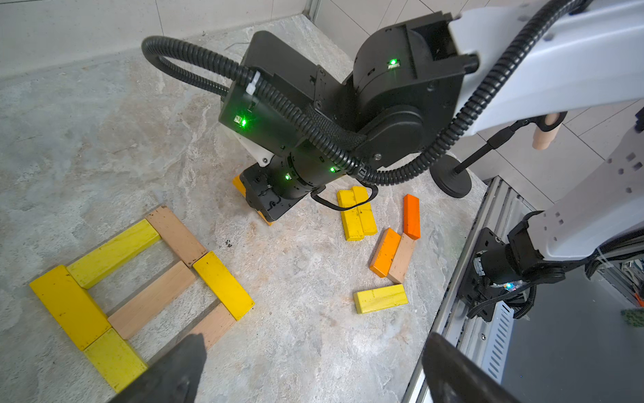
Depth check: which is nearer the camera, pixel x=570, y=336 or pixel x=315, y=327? pixel x=315, y=327
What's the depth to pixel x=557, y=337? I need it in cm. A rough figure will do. 47 centimeters
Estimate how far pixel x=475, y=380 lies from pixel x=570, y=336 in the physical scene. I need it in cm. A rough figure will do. 67 centimeters
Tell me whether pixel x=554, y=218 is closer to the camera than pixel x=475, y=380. no
